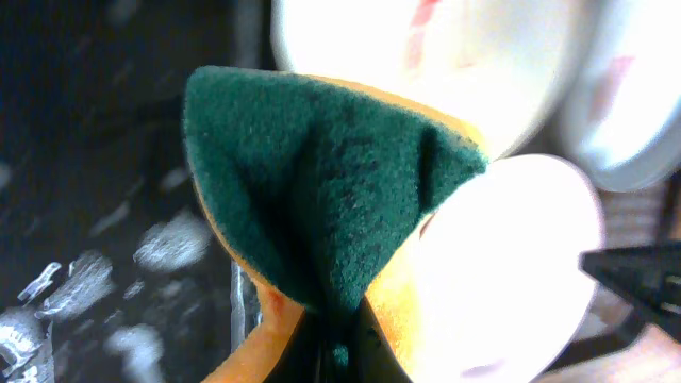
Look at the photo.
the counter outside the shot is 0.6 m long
Looking at this photo, what's the depth of the sponge @ (331, 182)?
Answer: About 8.0 cm.
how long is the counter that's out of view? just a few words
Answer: 0.6 m long
Need to know the nearer one: the spot at pixel (282, 149) or the spot at pixel (457, 85).
Answer: The spot at pixel (282, 149).
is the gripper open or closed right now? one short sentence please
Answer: it's closed on something it's holding.
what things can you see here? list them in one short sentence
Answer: there's a green and orange sponge, some blurry white rounded things, a dark surface with pale marks, and black gripper tips.
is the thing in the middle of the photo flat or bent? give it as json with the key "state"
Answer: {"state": "bent"}
